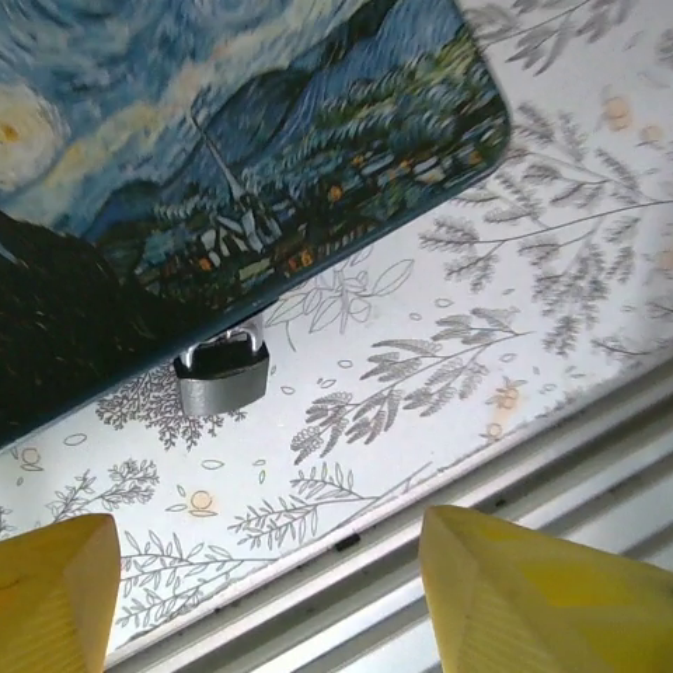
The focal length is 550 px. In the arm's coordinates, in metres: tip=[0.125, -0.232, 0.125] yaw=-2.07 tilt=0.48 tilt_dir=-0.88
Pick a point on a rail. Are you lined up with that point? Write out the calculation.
Rail: pixel (592, 478)
Where the gripper would land: (209, 426)
Gap right in the image: about 0.165 m
Gap up in the image: about -0.031 m
Image right, in the arm's axes = (cos(yaw), sin(yaw)) = (cos(-2.07), sin(-2.07)) = (-0.479, -0.878)
Image up, in the arm's axes = (-sin(yaw), cos(yaw)) = (0.878, -0.479)
Move = gap right * image right + gap up * image up = 0.165 * (-0.479, -0.878) + (-0.031) * (0.878, -0.479) = (-0.106, -0.130) m
Target = tip + move = (0.125, -0.232) + (-0.106, -0.130) = (0.019, -0.362) m
Length of the move = sqrt((-0.106)^2 + (-0.130)^2) = 0.168 m
Lined up (within 0.02 m)? 0.168 >= 0.02, so no
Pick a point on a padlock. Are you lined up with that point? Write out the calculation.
Padlock: pixel (223, 383)
Where the gripper would land: (209, 426)
Gap right in the image: about 0.002 m
Gap up in the image: about 0.018 m
Image right, in the arm's axes = (cos(yaw), sin(yaw)) = (cos(-2.07), sin(-2.07)) = (-0.479, -0.878)
Image up, in the arm's axes = (-sin(yaw), cos(yaw)) = (0.878, -0.479)
Move = gap right * image right + gap up * image up = 0.002 * (-0.479, -0.878) + 0.018 * (0.878, -0.479) = (0.015, -0.010) m
Target = tip + move = (0.125, -0.232) + (0.015, -0.010) = (0.140, -0.242) m
Length of the move = sqrt(0.015^2 + (-0.010)^2) = 0.018 m
Lined up (within 0.02 m)? 0.018 < 0.02, so yes
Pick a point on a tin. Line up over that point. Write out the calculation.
Tin: pixel (159, 168)
Where the gripper would land: (209, 426)
Gap right in the image: about -0.018 m
Gap up in the image: about 0.072 m
Image right, in the arm's axes = (cos(yaw), sin(yaw)) = (cos(-2.07), sin(-2.07)) = (-0.479, -0.878)
Image up, in the arm's axes = (-sin(yaw), cos(yaw)) = (0.878, -0.479)
Move = gap right * image right + gap up * image up = -0.018 * (-0.479, -0.878) + 0.072 * (0.878, -0.479) = (0.072, -0.019) m
Target = tip + move = (0.125, -0.232) + (0.072, -0.019) = (0.197, -0.251) m
Length of the move = sqrt(0.072^2 + (-0.019)^2) = 0.074 m
Lined up to begin with (within 0.02 m)? 0.074 >= 0.02, so no
